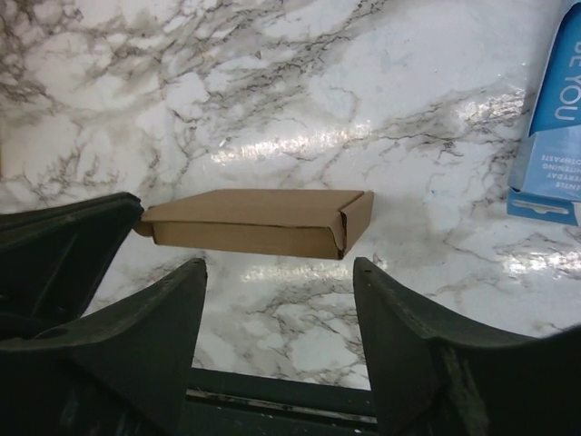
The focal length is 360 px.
Ignoring left-right and up-down, how far ahead of the fingers along the gripper's pointing direction is the box at pixel (301, 222)? (in mm) Reply in plain English.
Approximately 37 mm.
so is the box at pixel (301, 222) left of the tool tip or what
Yes or no?
no
